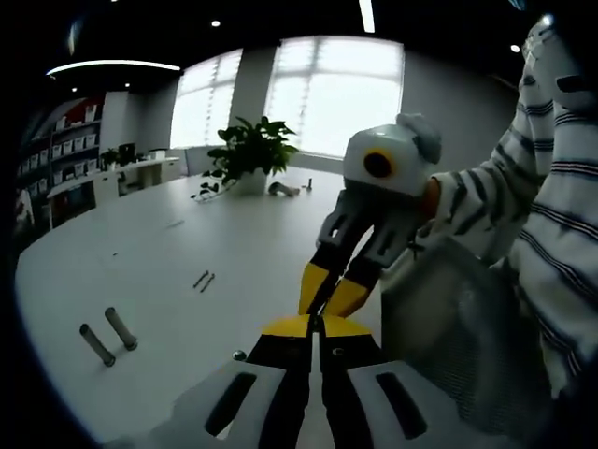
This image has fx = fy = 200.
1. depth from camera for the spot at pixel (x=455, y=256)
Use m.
0.239 metres
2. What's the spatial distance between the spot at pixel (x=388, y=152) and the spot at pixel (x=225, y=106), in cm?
344.8 centimetres
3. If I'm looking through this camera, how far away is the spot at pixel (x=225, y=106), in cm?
256.7 centimetres
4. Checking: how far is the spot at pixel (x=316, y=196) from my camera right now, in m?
0.948 metres
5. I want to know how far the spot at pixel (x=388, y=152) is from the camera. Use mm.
134 millimetres
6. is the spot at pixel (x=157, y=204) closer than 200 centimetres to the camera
Yep
